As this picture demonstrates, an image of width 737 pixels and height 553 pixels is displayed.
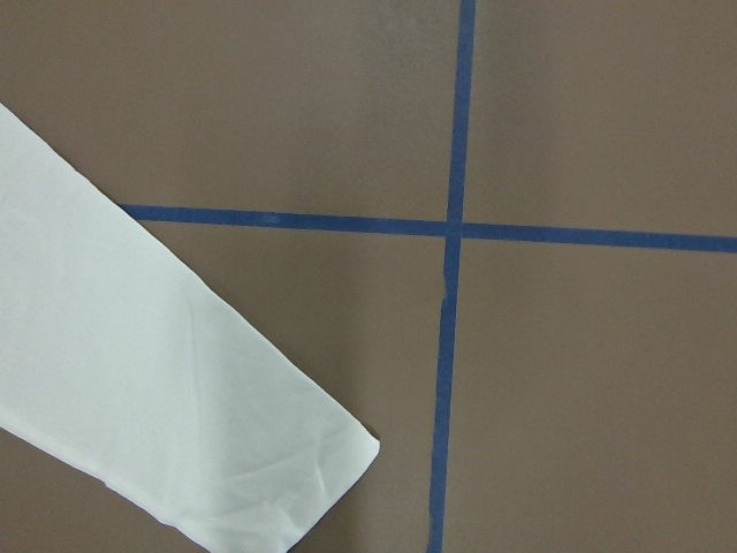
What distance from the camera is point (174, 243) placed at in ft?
1.159

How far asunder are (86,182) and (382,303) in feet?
0.701

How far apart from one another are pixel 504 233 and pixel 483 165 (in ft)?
0.151

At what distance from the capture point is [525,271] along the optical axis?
0.341 metres

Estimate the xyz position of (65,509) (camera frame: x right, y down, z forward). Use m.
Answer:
(-0.203, 0.156, 0.353)

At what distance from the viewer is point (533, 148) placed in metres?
0.342

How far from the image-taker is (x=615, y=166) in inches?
13.36

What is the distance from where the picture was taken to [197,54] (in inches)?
13.97

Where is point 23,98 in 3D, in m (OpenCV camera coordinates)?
(-0.236, -0.120, 0.361)

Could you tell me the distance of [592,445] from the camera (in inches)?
13.25

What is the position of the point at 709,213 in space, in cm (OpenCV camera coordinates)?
(21.5, -3.9, 33.6)

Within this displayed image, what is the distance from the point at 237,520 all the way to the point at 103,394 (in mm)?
121

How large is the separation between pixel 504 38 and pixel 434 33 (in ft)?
0.149

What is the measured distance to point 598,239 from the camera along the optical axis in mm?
339

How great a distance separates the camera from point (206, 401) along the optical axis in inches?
13.73

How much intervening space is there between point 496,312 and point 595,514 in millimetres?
141

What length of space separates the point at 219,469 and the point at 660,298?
0.303 m

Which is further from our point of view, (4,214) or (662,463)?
(4,214)

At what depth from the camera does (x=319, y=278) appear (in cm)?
34.7
